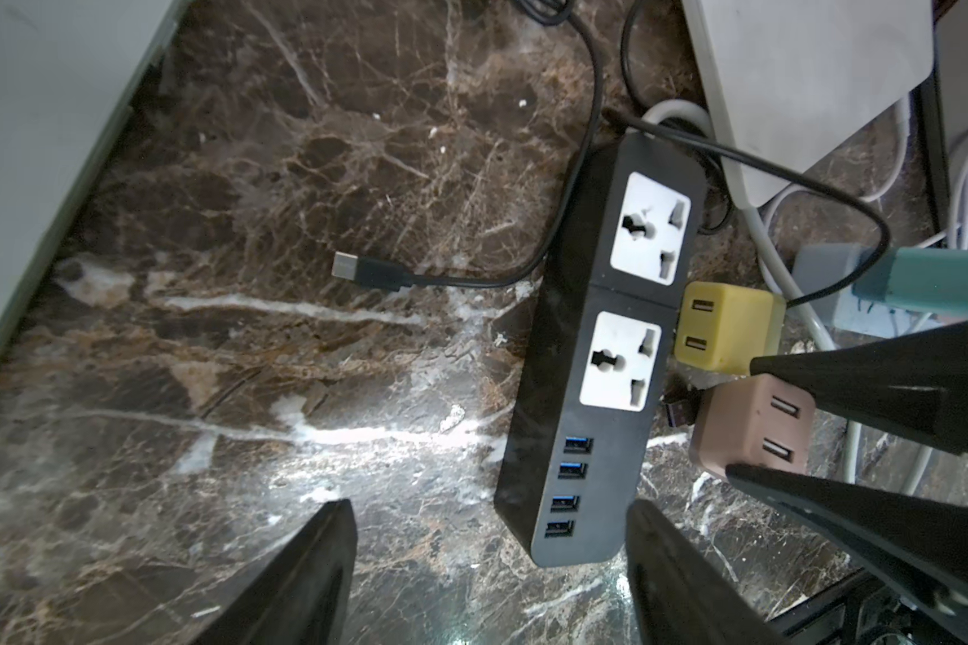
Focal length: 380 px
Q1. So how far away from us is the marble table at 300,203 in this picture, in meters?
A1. 0.124 m

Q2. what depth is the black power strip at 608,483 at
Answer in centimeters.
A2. 15.1 cm

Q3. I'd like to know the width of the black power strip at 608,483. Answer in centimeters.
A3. 5.7 cm

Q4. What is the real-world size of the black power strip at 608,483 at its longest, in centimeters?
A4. 15.5 cm

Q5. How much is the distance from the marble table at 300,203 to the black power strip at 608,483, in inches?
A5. 5.9 in

